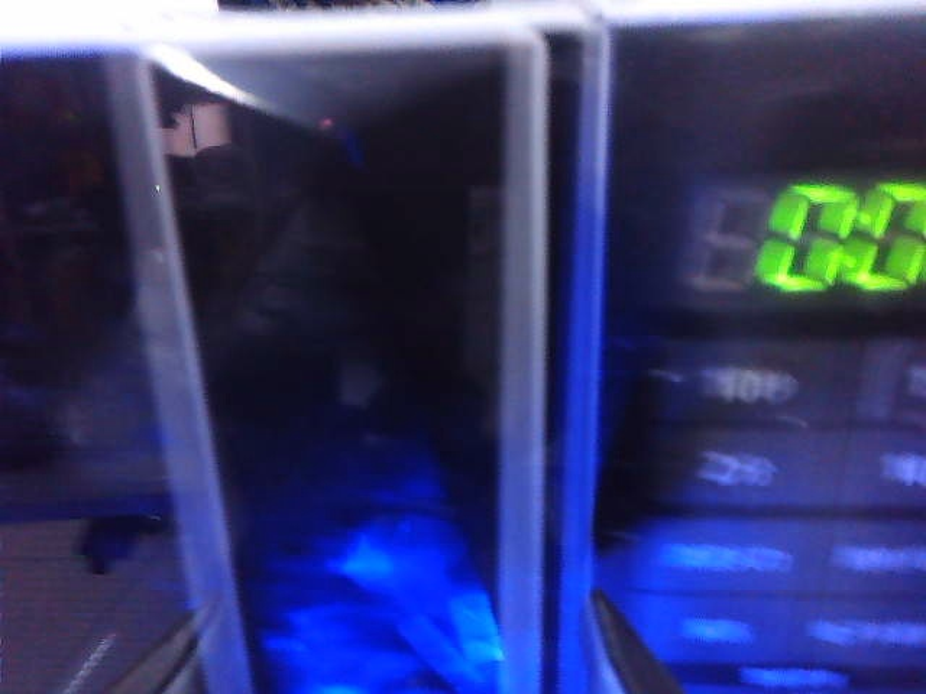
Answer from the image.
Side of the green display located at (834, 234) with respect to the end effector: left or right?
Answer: right
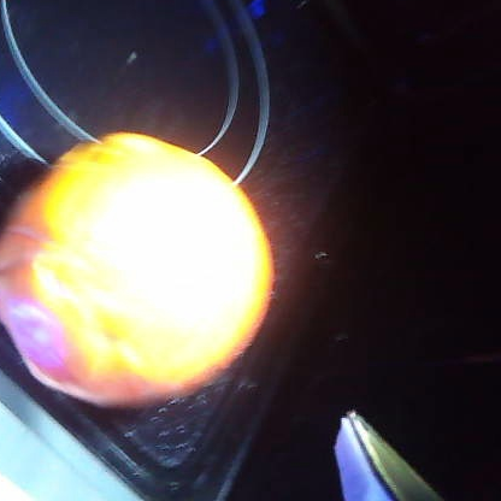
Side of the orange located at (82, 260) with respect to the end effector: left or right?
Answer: left
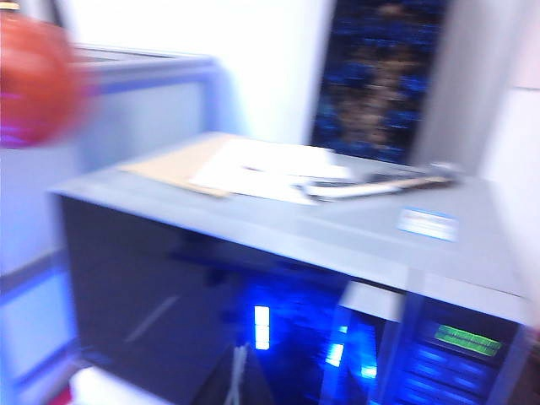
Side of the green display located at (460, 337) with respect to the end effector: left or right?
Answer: right
